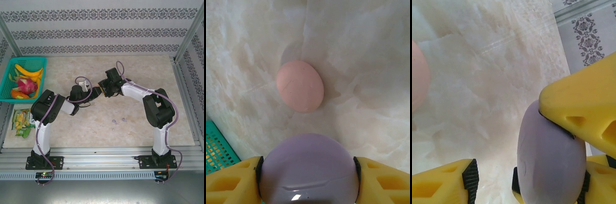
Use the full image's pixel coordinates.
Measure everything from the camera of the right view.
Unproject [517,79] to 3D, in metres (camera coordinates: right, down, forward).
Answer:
(0.005, -0.029, 0.266)

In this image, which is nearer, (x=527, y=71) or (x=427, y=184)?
(x=427, y=184)

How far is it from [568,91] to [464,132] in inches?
4.18

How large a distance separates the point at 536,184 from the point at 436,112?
93mm

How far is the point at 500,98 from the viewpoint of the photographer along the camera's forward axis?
216mm

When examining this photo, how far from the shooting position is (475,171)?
9.4 centimetres

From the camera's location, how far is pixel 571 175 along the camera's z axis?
69mm

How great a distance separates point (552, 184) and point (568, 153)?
1.2 centimetres

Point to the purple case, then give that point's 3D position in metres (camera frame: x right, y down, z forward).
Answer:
[550, 166], at (0.012, 0.021, 0.068)

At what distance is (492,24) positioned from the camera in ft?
0.80

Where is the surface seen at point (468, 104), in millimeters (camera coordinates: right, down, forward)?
(-37, 2, 170)

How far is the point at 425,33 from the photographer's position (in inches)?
5.85

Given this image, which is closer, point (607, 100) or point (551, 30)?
point (607, 100)

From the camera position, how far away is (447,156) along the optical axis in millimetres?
139

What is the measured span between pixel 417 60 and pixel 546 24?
0.43 m

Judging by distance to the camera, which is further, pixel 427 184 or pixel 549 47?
pixel 549 47

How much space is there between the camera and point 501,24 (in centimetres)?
26.4

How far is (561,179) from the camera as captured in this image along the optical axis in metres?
0.07
